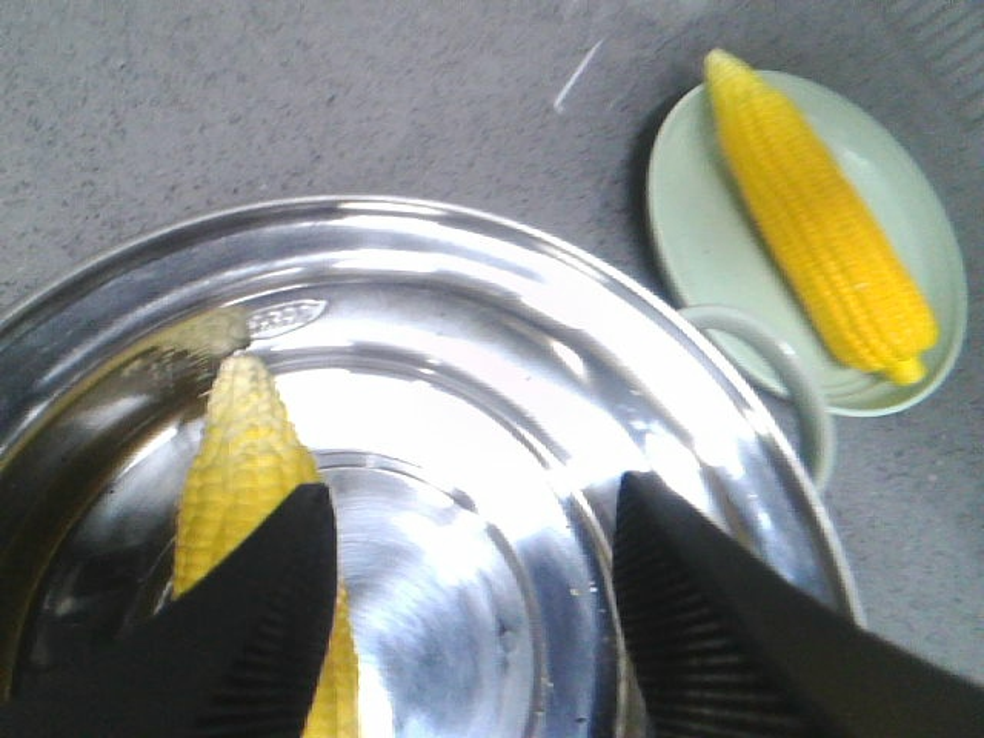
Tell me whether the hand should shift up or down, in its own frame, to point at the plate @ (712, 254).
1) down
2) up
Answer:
1)
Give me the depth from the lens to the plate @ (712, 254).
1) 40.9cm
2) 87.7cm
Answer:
1)
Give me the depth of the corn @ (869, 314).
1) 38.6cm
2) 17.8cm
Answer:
1)
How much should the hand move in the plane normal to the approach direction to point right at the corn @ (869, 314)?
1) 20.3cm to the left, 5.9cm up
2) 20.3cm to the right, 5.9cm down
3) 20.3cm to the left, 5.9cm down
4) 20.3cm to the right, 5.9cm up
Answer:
2)
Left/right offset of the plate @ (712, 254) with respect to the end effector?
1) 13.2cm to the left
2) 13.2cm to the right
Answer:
2)
